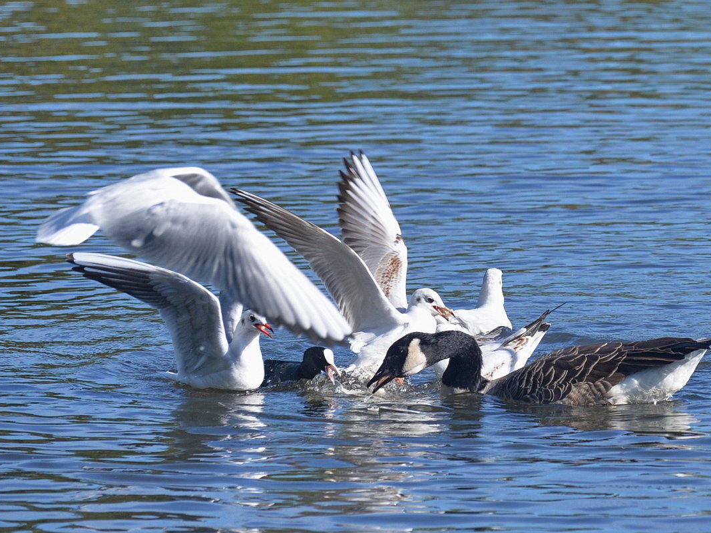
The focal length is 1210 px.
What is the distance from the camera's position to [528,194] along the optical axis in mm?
16096

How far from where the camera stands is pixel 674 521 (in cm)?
686

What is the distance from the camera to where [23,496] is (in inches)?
294

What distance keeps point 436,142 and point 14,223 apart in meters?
6.93

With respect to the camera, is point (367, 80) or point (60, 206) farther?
point (367, 80)

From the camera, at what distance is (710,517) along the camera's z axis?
22.7 feet

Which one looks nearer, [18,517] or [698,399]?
[18,517]

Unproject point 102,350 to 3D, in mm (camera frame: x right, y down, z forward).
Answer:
(-2337, 776, 11170)

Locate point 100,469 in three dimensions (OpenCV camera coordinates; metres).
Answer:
(-1.67, 1.33, 7.92)

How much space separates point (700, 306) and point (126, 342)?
5.56 metres

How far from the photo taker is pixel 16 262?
13.7 meters

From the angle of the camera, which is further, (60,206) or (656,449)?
(60,206)

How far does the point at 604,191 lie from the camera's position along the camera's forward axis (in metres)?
16.2

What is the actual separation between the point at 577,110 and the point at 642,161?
3.71m

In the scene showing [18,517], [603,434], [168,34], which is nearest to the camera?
[18,517]

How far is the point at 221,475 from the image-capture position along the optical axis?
784 centimetres

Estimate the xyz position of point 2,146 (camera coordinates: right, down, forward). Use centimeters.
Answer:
(-554, -190, 1900)

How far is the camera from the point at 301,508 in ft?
23.6

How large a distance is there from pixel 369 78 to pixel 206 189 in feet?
48.2

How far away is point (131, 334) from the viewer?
465 inches

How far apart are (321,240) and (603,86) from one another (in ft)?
45.5

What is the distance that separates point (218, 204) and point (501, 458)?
99.8 inches

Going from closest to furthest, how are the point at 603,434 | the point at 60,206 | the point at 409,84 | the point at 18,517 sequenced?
the point at 18,517, the point at 603,434, the point at 60,206, the point at 409,84
